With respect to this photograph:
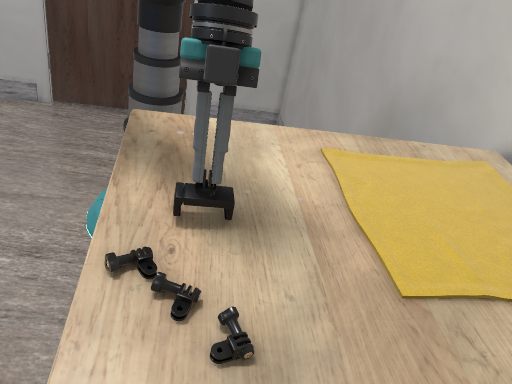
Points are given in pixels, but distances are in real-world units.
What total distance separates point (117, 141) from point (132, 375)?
220.4cm

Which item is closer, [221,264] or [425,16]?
[221,264]

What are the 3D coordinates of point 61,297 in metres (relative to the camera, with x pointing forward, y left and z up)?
(1.476, 0.652, -0.354)

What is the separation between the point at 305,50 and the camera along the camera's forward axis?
2375mm

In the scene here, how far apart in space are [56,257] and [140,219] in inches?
50.67

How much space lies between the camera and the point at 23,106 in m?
2.549

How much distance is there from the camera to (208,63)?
42.4cm

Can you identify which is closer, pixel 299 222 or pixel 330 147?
pixel 299 222

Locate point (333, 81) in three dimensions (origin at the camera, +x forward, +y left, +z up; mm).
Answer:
(1892, -333, 475)

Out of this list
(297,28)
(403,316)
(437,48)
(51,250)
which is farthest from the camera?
(297,28)

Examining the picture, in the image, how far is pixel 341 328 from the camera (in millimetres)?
421

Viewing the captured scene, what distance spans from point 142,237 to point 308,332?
20.2 cm

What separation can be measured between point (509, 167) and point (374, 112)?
2.274 feet

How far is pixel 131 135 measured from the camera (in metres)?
0.663

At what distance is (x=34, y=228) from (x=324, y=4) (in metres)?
1.633

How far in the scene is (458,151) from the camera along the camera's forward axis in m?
0.835

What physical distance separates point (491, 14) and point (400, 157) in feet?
1.481

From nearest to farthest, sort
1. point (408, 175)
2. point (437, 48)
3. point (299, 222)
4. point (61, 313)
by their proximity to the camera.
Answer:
point (299, 222), point (408, 175), point (437, 48), point (61, 313)

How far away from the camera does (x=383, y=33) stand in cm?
145.1

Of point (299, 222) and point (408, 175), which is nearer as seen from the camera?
point (299, 222)

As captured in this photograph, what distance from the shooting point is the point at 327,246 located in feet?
1.713

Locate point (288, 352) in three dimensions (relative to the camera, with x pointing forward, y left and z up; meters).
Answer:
(0.387, -0.029, -0.141)

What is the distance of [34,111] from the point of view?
8.276ft
